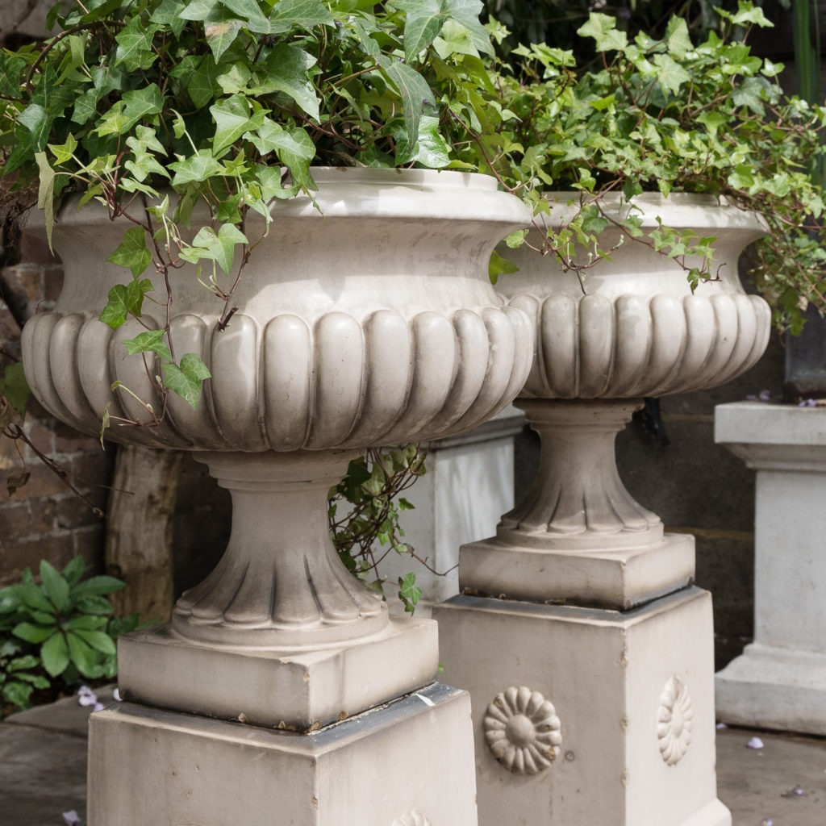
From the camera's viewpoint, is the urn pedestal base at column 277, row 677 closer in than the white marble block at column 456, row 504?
yes
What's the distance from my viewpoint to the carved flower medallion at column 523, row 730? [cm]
I'd say 242.8 cm.
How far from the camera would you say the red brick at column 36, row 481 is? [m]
About 3.392 m from the camera.
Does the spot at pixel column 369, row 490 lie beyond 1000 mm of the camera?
yes
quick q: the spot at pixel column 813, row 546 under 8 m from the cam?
yes
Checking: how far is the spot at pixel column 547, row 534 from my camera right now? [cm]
I'd say 248.5 cm.
